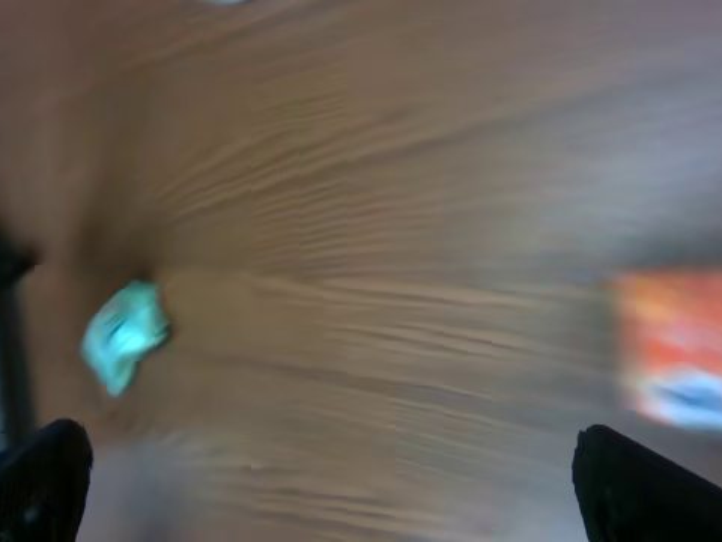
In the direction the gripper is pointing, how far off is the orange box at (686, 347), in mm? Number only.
128
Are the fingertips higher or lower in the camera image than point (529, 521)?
higher
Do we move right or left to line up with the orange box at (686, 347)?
right
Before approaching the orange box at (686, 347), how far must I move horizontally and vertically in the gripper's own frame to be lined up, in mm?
right: 166; down: 61
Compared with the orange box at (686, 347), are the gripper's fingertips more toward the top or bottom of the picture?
bottom
